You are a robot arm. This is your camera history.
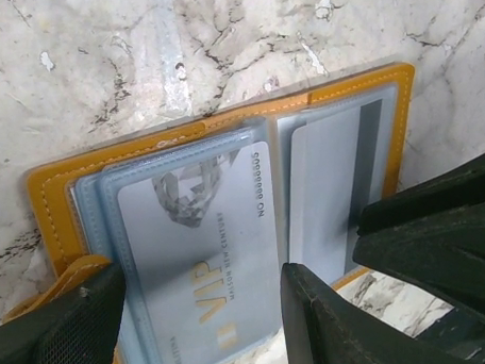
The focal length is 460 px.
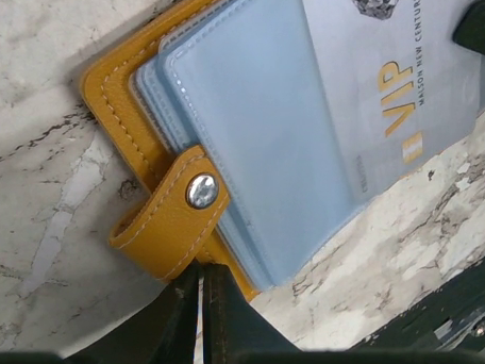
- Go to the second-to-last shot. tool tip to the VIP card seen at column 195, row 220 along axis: 16 millimeters
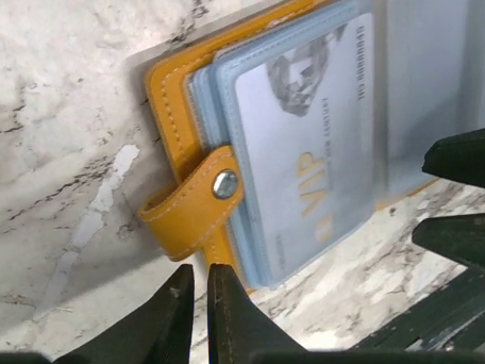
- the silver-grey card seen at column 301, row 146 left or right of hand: Right
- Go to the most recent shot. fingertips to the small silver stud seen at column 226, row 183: 31 millimeters
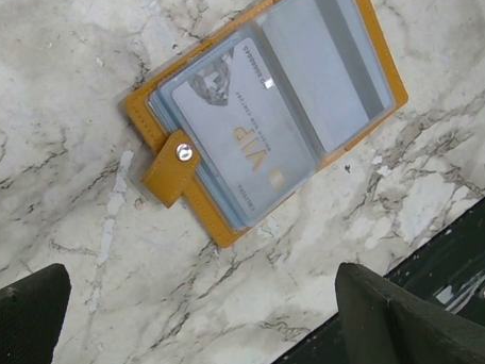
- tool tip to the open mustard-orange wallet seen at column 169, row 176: 99 millimeters
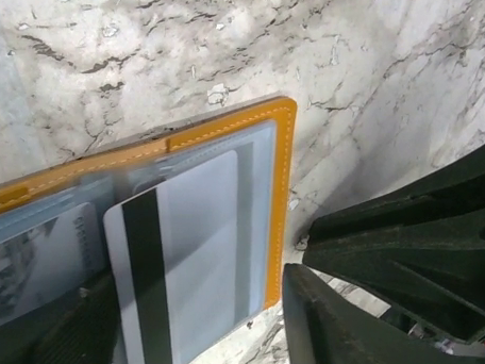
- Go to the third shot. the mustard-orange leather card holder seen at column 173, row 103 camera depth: 124 millimeters
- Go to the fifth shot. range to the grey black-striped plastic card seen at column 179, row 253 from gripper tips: 14 millimeters
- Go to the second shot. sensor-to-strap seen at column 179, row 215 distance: 117 millimeters
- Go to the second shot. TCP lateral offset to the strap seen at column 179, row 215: Left by 4 millimeters
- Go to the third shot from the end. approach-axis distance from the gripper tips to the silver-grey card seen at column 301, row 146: 32 millimeters
